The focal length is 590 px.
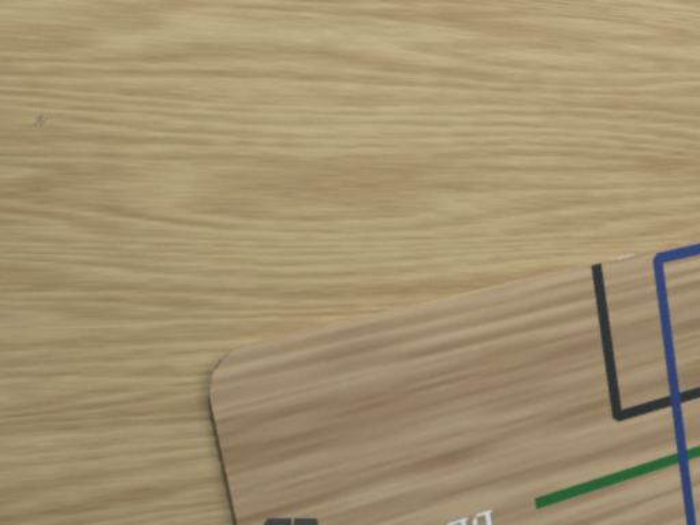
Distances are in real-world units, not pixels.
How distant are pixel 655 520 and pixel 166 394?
16.4 cm

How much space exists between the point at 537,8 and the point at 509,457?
0.448 ft

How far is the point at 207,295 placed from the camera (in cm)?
16.2

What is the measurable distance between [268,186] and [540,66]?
9.0 centimetres

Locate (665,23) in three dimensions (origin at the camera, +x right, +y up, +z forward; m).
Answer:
(0.100, 0.076, 0.189)

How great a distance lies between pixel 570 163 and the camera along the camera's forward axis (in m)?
0.184

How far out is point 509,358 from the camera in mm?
181

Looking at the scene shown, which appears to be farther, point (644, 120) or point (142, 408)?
point (644, 120)

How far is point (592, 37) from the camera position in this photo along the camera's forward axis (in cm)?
18.3

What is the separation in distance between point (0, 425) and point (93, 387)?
24 millimetres

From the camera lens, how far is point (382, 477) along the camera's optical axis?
0.174 meters

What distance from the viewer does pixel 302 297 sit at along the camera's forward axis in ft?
0.551

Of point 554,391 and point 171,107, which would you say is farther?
point 554,391

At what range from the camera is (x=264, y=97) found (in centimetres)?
16.2

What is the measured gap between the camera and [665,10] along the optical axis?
0.619ft

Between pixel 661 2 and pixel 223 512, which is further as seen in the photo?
pixel 661 2

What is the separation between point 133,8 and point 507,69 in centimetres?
10.6

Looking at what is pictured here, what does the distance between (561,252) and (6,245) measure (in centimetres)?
15.7

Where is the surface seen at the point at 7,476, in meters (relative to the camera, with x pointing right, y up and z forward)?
(-0.088, -0.055, 0.153)

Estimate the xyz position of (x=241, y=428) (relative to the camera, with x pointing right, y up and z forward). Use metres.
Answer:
(-0.030, -0.046, 0.164)

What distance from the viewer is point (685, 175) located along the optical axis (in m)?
0.194
